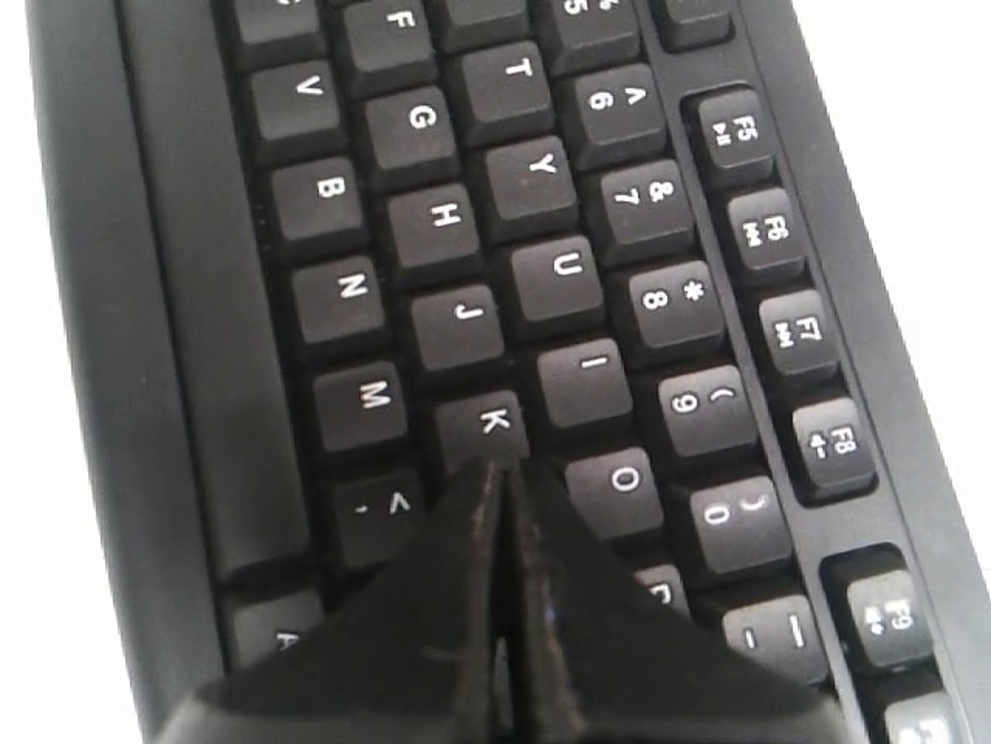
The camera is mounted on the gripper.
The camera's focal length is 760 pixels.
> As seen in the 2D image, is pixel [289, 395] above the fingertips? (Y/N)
Y
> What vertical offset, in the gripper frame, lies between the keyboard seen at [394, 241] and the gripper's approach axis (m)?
0.043m up
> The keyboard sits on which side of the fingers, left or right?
Left
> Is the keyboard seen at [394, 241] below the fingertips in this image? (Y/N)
N
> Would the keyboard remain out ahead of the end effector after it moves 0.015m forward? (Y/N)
Y
